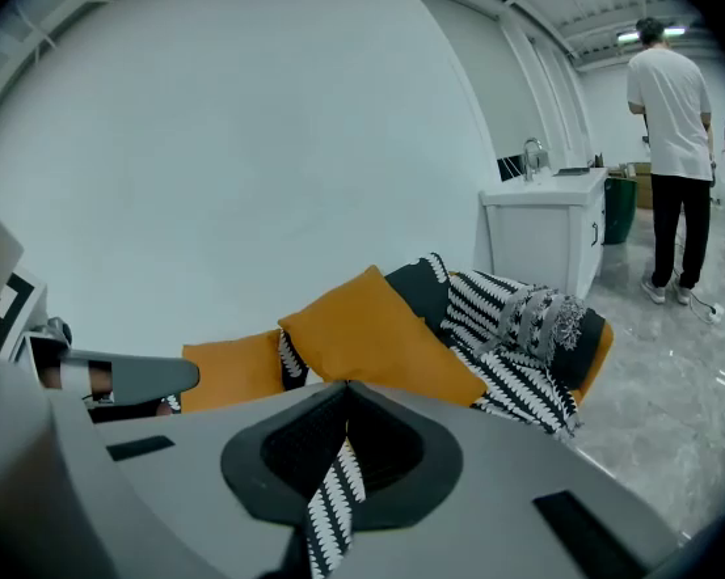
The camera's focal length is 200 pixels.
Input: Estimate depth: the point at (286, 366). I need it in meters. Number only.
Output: 0.645
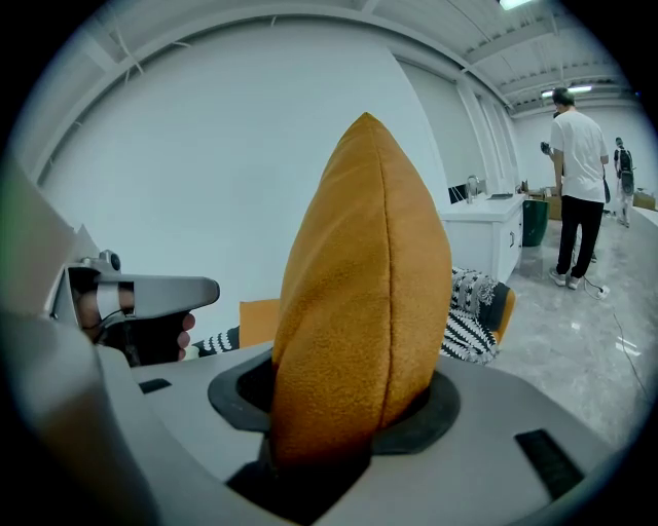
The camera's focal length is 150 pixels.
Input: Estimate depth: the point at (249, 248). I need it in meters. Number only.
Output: 0.725
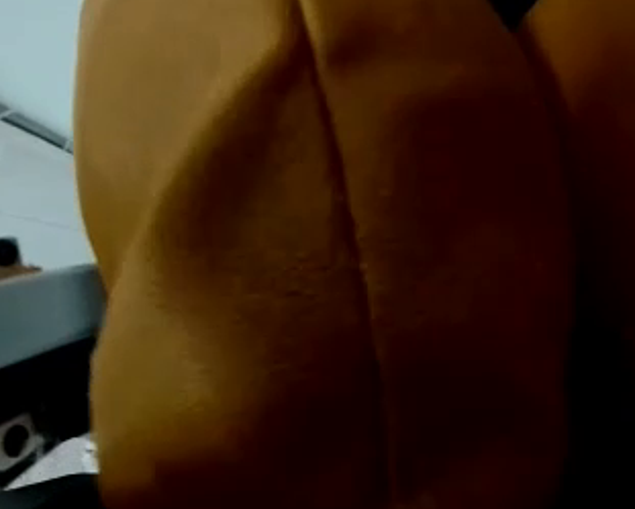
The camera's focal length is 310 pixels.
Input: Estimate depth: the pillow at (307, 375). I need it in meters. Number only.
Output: 0.070
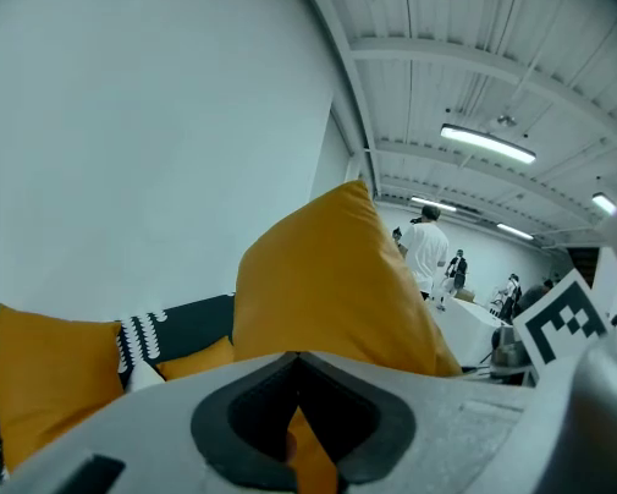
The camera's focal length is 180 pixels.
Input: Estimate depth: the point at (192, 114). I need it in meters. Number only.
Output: 0.546
